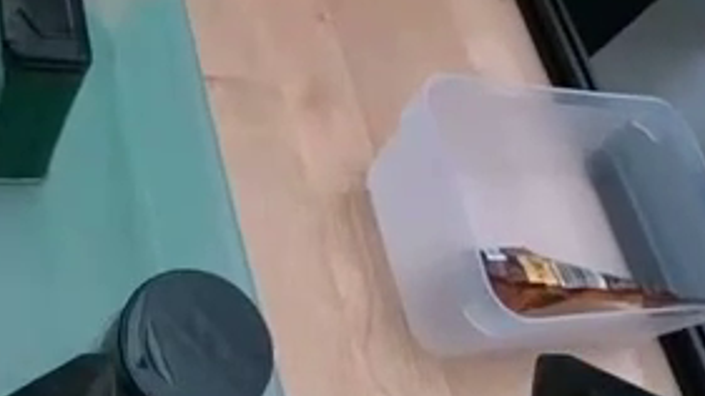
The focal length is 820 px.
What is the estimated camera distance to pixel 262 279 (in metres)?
0.368

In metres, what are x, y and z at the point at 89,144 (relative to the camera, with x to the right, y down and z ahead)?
(-0.119, -0.025, 0.356)

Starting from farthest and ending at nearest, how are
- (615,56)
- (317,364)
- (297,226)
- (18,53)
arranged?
1. (615,56)
2. (297,226)
3. (317,364)
4. (18,53)

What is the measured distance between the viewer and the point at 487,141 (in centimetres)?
44.4

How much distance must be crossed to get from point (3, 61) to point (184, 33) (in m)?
0.085

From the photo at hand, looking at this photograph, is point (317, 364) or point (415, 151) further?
point (415, 151)

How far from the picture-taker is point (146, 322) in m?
0.206

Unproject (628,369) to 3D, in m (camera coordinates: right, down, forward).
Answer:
(0.148, 0.094, 0.458)

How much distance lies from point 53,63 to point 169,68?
0.249 ft

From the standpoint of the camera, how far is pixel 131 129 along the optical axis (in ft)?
1.211

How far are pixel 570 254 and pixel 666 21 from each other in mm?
2296

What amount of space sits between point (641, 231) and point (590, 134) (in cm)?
6.4

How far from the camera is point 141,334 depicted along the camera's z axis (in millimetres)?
204

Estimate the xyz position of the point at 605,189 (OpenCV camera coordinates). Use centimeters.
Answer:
(14.8, -0.4, 50.5)

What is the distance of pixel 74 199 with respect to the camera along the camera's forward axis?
0.339 m

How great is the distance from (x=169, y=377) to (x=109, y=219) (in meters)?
0.158

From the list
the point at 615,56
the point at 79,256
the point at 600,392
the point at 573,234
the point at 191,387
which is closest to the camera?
the point at 600,392

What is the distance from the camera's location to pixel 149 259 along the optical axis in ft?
1.125

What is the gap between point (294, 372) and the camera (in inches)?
13.89

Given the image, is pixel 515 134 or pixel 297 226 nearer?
pixel 297 226

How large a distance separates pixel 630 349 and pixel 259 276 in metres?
0.223

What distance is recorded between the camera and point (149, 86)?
0.359 m

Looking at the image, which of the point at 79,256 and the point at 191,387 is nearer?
the point at 191,387
